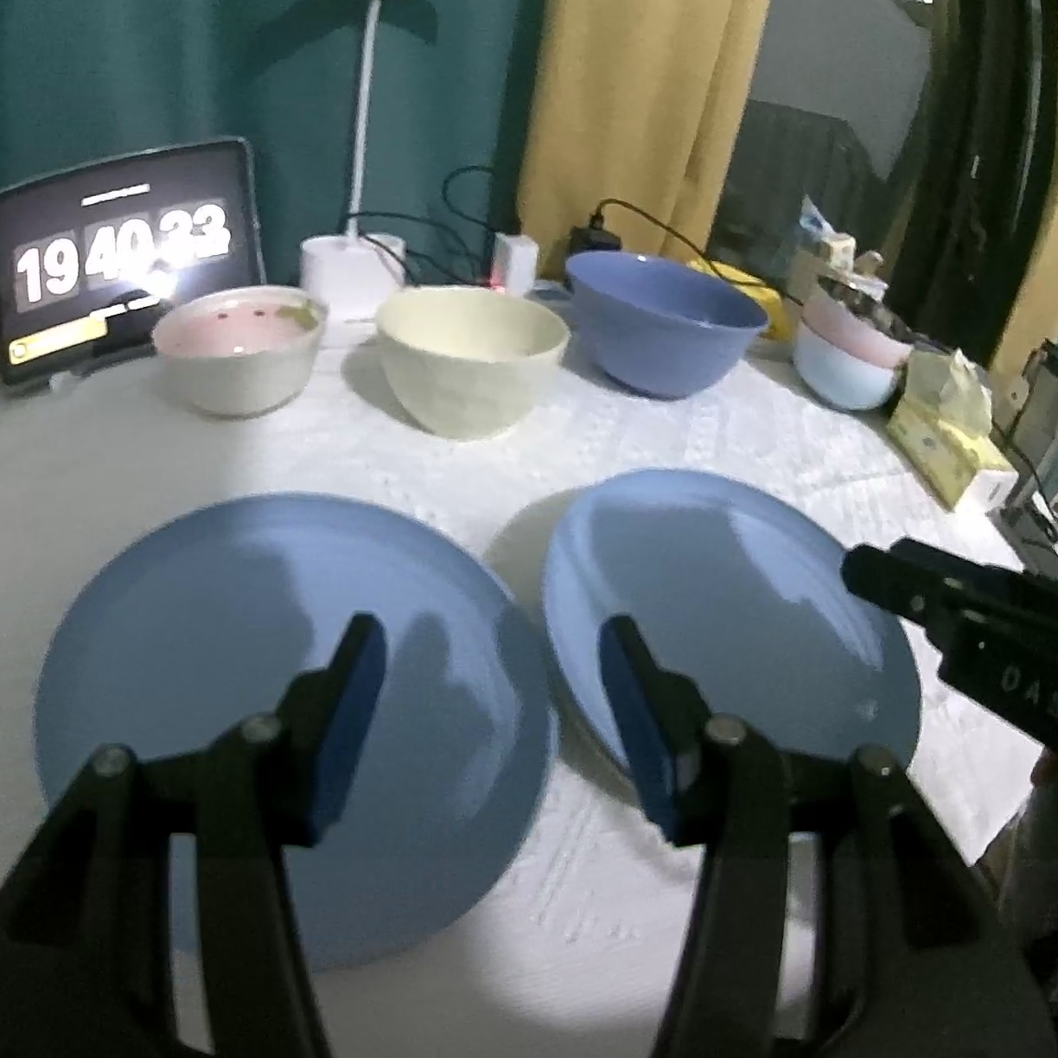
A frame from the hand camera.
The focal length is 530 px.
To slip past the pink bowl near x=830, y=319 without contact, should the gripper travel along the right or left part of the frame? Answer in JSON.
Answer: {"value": "left"}
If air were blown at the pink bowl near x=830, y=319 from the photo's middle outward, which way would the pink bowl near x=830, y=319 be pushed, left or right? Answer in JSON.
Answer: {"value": "right"}
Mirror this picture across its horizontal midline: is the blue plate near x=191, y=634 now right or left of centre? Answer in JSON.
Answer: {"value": "left"}
